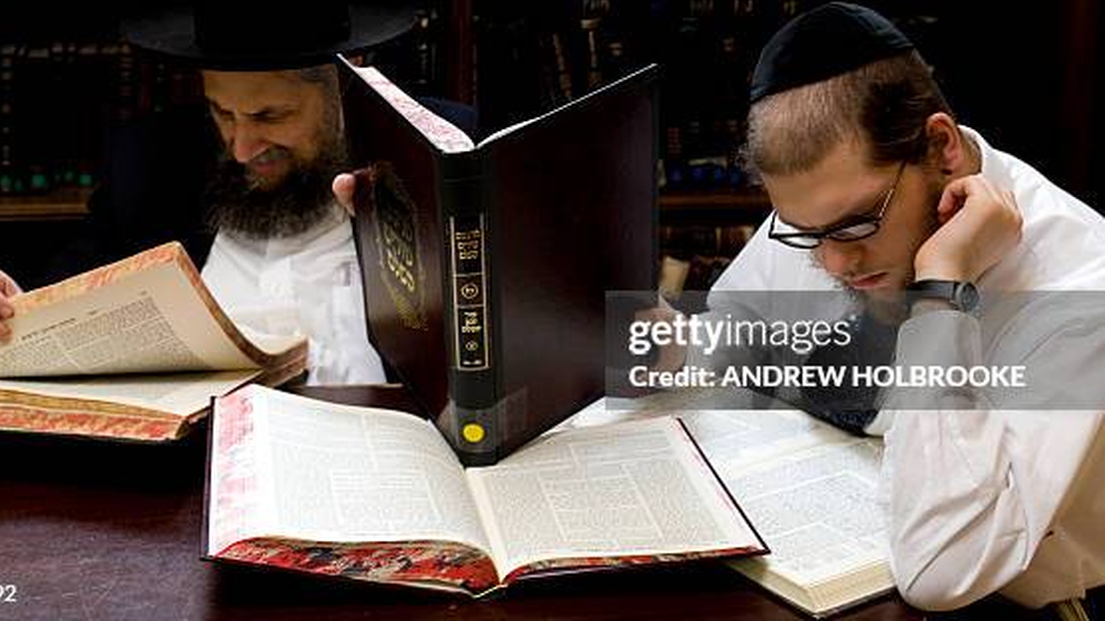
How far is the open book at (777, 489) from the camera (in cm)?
116.7
